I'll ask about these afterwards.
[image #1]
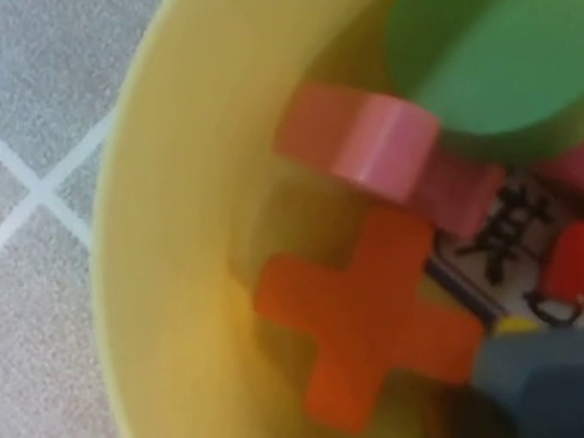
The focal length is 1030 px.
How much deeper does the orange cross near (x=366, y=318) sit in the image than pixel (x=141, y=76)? 0.8in.
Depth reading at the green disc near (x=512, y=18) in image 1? 5.7in.
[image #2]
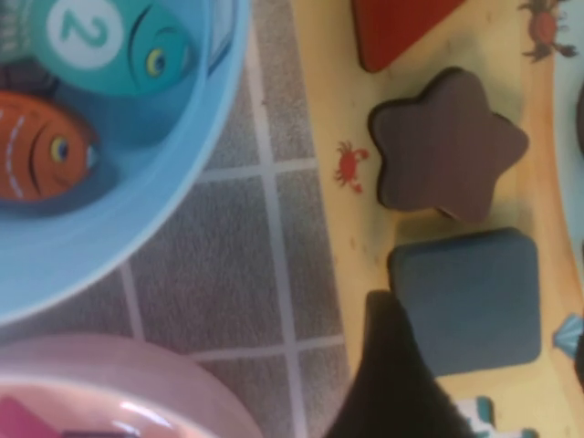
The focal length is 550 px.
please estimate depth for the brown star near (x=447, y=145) 5.2in.
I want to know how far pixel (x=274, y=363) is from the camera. 5.9in.
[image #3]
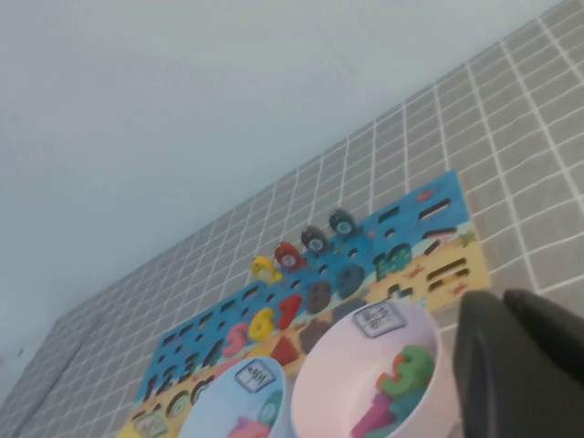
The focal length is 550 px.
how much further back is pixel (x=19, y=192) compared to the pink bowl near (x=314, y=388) 22.2in.
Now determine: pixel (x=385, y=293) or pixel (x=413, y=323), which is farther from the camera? Pixel (x=385, y=293).
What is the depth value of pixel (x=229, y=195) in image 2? 5.5in.
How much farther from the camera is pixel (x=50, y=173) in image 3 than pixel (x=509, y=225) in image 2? 31.1in.
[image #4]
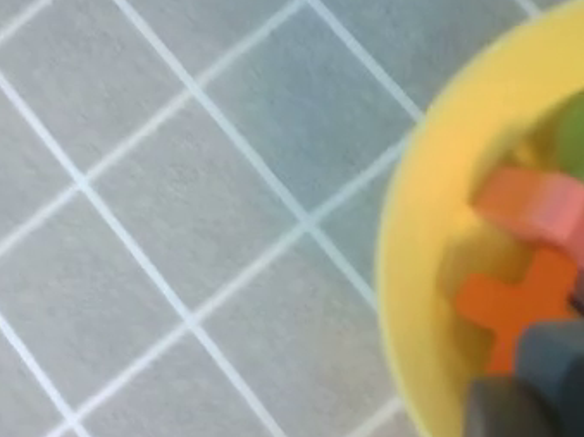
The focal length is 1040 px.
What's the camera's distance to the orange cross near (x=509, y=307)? 9.2in.
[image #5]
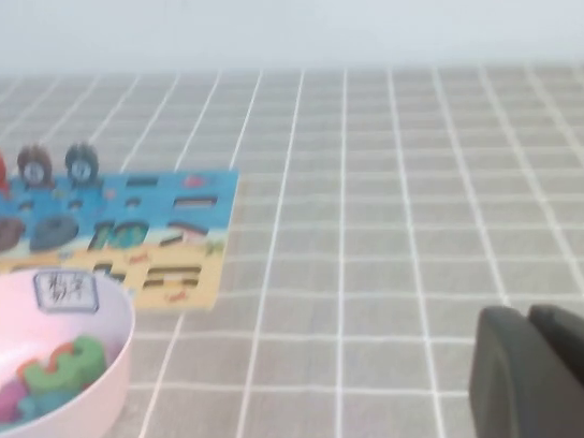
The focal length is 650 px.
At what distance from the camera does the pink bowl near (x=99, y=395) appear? 11.3in.
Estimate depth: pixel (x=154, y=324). 15.1in.
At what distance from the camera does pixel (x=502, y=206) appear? 18.5in.
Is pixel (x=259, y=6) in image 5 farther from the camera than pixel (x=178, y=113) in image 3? No.
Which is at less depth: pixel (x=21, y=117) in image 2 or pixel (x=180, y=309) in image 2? Pixel (x=21, y=117) in image 2.
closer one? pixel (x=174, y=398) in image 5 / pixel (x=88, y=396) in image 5 Pixel (x=88, y=396) in image 5.
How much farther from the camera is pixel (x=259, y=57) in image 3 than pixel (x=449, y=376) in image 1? 23.9in.
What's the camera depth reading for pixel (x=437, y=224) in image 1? 6.1in.
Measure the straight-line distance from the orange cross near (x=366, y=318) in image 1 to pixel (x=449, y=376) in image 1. 0.6in.
